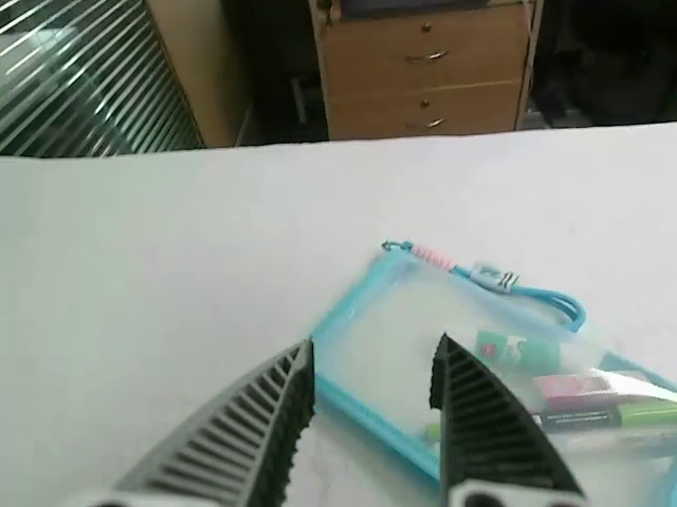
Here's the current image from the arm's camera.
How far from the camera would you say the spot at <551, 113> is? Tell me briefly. Roughly 1876 millimeters from the viewpoint.
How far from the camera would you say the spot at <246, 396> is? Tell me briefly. Roughly 103 millimeters from the viewpoint.
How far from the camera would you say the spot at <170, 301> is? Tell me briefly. Roughly 366 millimeters from the viewpoint.
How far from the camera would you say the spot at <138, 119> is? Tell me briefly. Roughly 964 millimeters from the viewpoint.
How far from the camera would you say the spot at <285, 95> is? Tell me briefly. Roughly 1894 millimeters from the viewpoint.
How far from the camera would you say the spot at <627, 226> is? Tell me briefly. Roughly 372 millimeters from the viewpoint.
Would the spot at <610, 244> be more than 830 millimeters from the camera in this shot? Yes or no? No.
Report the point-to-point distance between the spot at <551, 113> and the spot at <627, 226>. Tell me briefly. Around 1705 millimeters, point to point.
